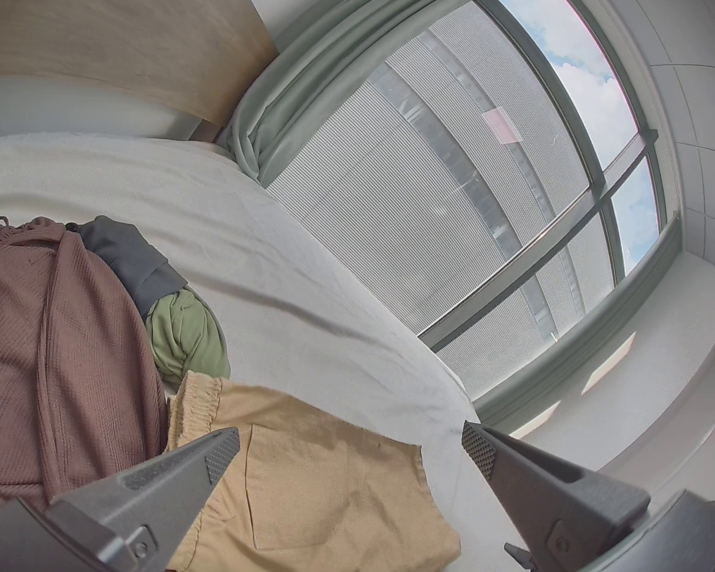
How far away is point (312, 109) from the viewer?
2.784ft

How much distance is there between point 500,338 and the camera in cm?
147.0

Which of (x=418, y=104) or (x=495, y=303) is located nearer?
(x=418, y=104)

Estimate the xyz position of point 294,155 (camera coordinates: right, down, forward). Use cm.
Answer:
(-27.7, -59.0, 99.9)

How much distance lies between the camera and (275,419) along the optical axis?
235mm

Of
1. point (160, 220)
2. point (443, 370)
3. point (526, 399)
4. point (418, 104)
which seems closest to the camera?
point (160, 220)

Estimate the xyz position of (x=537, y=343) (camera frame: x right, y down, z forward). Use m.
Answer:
(1.336, 0.400, 1.512)

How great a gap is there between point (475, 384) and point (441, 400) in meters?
0.923

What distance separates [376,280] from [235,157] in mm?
919

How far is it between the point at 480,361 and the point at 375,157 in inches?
56.22

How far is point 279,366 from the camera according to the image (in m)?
0.350

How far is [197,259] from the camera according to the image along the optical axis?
1.164 feet

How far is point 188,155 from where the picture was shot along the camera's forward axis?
57.8 cm

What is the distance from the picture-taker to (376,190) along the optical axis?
3.798 feet

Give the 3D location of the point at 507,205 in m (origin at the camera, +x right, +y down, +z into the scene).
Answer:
(0.858, -0.476, 1.241)

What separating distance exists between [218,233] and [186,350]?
33.4cm

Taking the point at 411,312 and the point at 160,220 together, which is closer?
the point at 160,220

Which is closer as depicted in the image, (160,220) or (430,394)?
(160,220)

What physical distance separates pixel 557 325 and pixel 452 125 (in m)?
1.528

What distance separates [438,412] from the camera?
2.459 ft

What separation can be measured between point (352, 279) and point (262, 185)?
2.008ft

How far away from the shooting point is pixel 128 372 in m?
0.146

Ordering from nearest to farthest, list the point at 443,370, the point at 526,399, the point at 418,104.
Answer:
the point at 418,104 → the point at 443,370 → the point at 526,399
